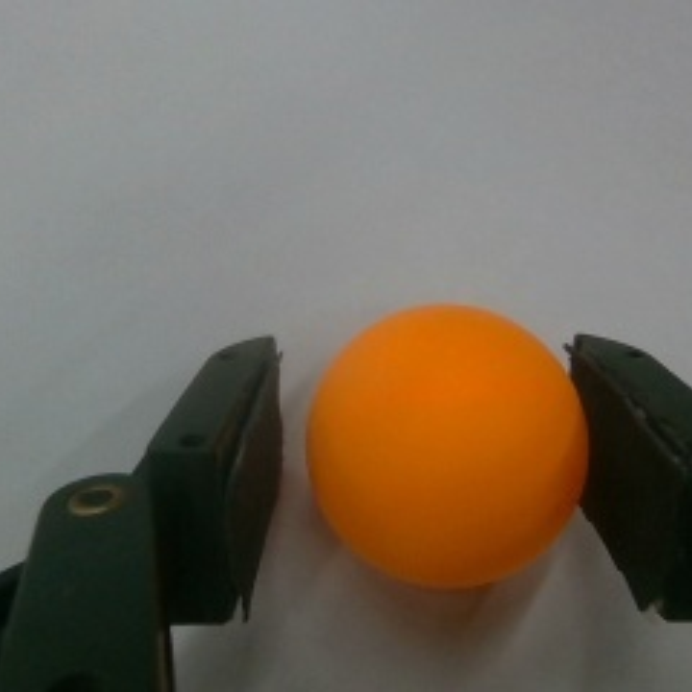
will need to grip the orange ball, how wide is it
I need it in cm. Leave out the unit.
3.3
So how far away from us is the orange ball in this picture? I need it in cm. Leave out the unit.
6.6
